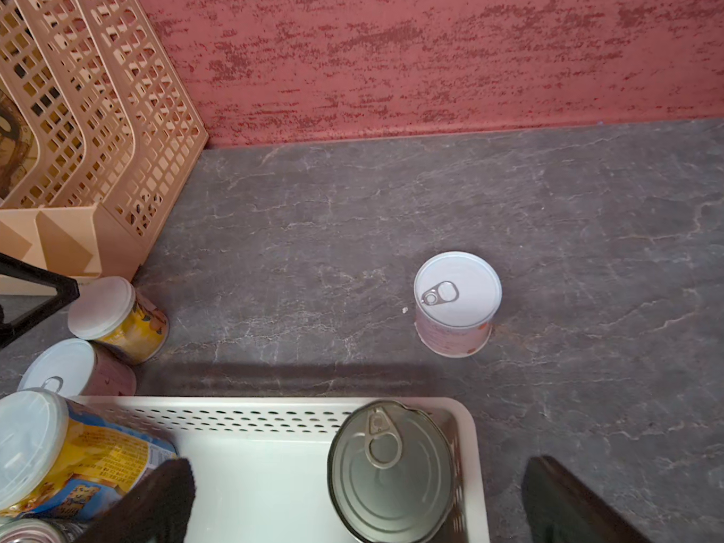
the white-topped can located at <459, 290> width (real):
7 centimeters.
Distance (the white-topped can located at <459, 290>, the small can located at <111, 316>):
34 centimeters.
